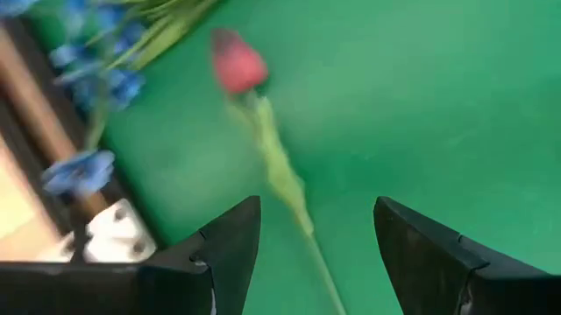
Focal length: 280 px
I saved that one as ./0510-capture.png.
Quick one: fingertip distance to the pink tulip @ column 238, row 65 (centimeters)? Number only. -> 14.3
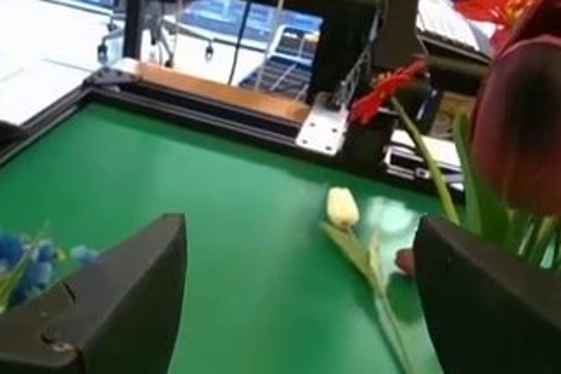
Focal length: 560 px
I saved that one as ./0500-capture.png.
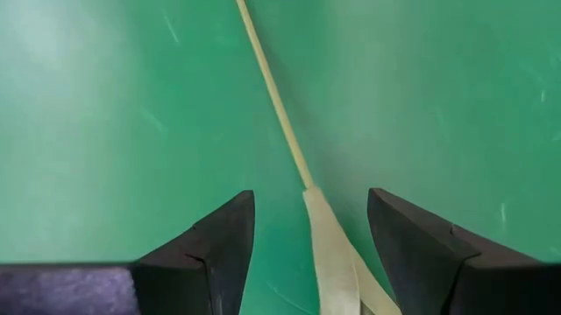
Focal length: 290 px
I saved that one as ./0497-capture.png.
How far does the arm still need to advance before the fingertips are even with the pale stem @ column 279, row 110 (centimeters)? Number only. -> 5.6
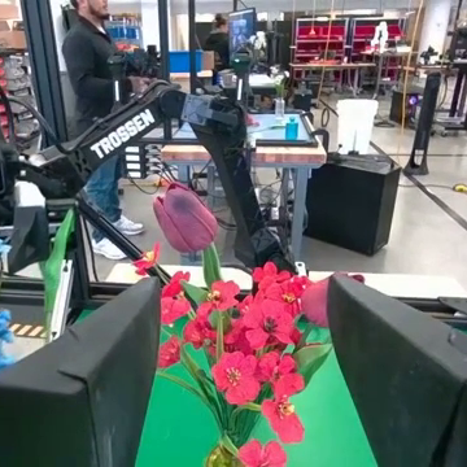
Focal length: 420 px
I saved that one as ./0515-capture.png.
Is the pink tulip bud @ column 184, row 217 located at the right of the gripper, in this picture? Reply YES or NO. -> NO
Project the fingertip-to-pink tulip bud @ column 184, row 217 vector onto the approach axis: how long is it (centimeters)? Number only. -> 14.6
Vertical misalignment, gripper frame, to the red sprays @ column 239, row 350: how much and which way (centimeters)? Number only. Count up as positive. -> -12.3
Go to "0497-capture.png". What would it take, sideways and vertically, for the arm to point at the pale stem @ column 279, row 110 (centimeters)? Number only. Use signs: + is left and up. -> [+1.1, +2.4]
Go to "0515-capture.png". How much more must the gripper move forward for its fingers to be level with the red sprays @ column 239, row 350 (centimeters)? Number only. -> 14.5
